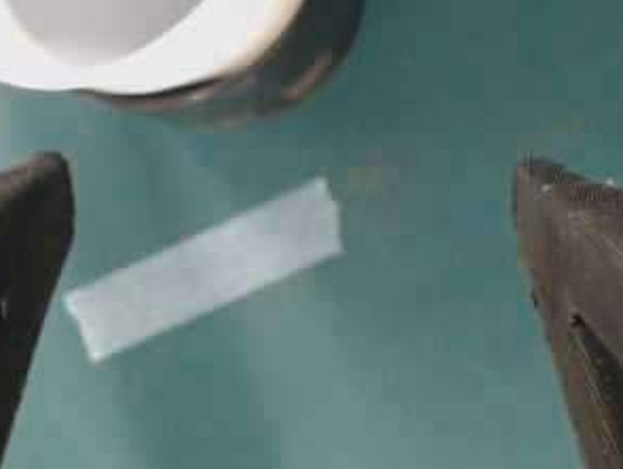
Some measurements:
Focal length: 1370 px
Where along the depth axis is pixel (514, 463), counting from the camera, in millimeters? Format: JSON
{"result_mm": 320}
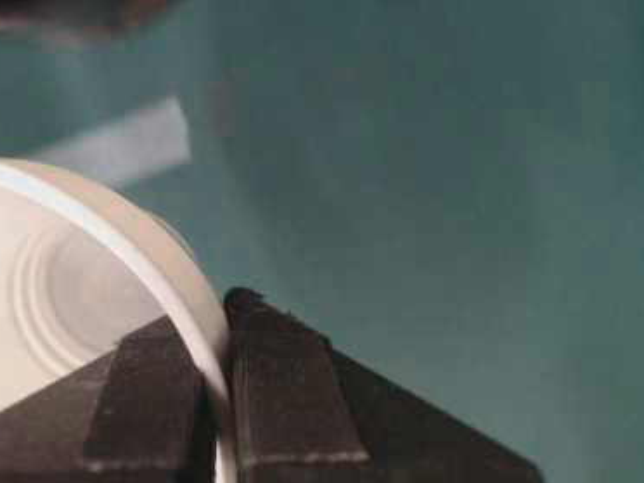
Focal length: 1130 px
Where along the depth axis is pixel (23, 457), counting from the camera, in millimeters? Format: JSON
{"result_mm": 89}
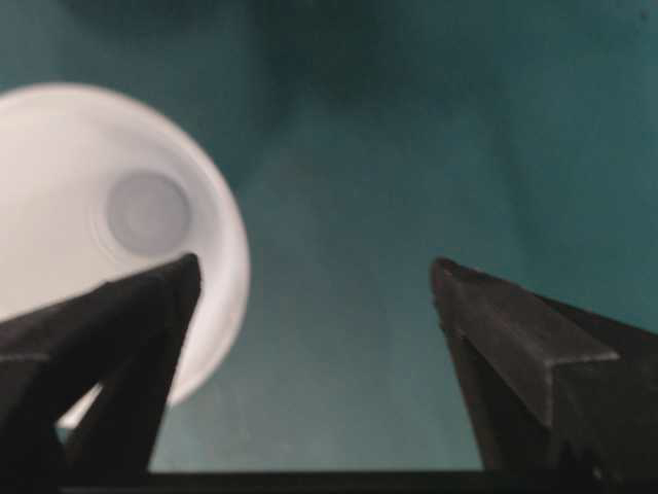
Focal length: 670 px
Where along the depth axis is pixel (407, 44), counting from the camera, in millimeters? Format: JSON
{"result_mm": 227}
